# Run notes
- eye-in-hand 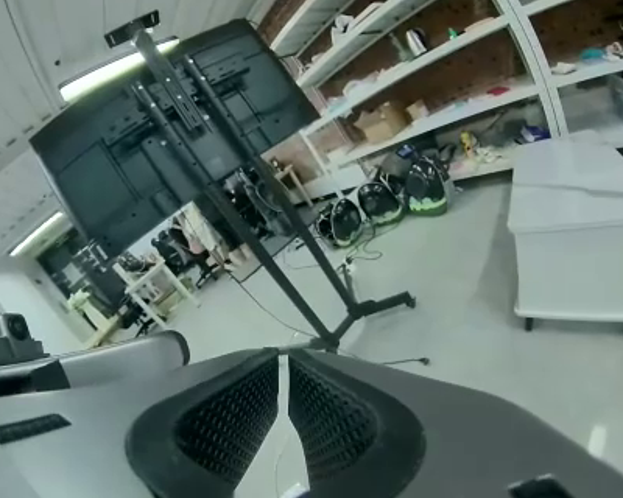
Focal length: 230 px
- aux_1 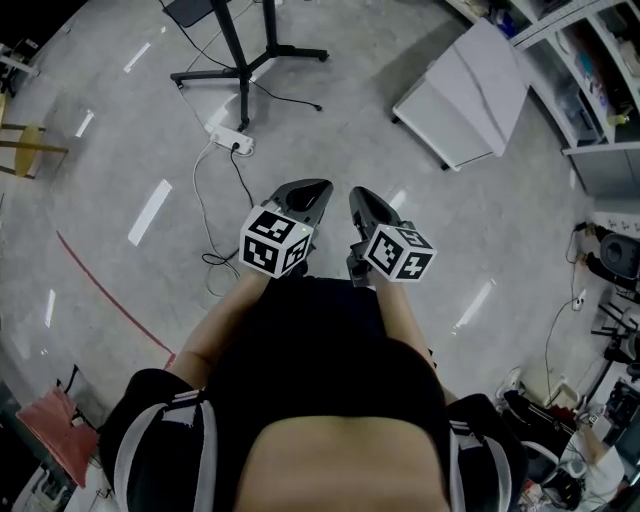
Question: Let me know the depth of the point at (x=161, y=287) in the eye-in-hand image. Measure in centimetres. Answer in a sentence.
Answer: It's 342 cm away.

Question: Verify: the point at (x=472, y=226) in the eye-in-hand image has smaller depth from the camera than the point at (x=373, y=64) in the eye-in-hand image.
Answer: yes

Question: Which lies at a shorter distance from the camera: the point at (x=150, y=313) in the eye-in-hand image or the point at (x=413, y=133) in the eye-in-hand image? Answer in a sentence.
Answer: It looks like the point at (x=413, y=133) in the eye-in-hand image is nearer.

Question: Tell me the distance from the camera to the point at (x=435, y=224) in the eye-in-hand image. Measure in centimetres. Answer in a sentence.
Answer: It's roughly 163 cm from the lens.

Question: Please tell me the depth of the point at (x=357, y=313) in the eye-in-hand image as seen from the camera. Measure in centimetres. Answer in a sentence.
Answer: That's 119 cm.

